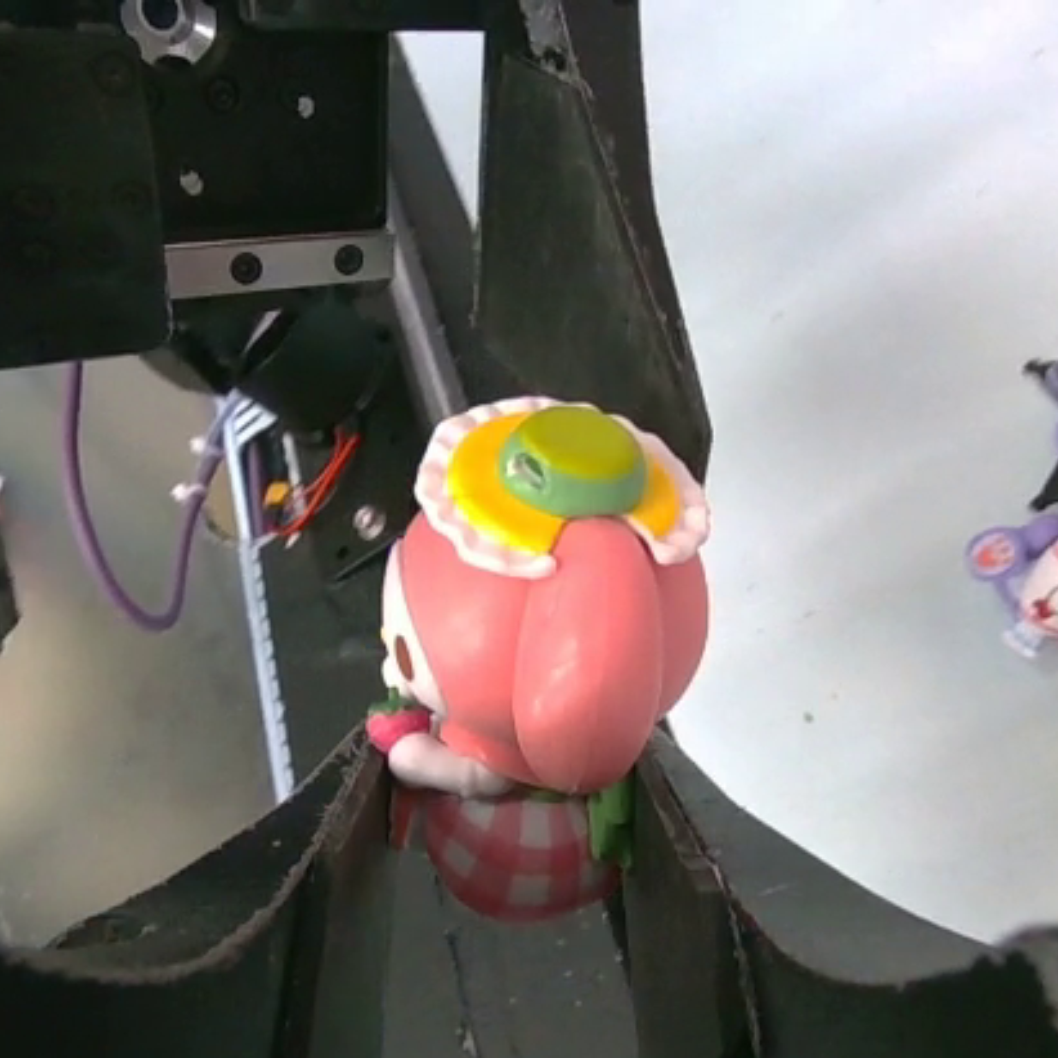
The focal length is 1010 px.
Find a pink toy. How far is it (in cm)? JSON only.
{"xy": [547, 603], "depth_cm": 10.1}
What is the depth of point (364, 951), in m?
0.11
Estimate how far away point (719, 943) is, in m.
0.07
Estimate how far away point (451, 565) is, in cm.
10.5
